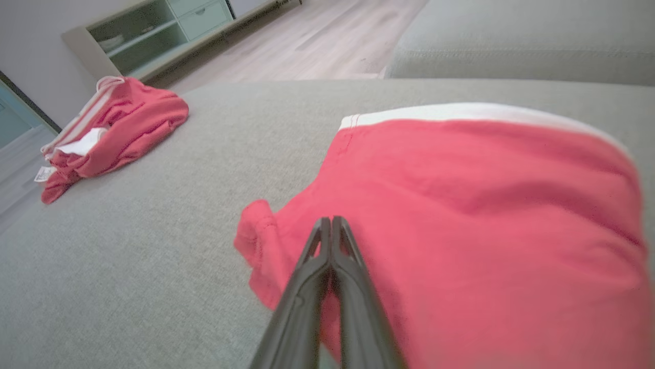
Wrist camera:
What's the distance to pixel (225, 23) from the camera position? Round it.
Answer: 199 centimeters.
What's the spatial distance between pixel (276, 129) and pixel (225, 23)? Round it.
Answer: 233 centimeters.
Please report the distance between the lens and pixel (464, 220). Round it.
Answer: 10 centimeters.
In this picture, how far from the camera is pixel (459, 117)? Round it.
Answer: 14 centimeters.
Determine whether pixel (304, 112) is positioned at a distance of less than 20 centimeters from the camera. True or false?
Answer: False.
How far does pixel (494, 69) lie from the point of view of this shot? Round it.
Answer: 39 centimeters.
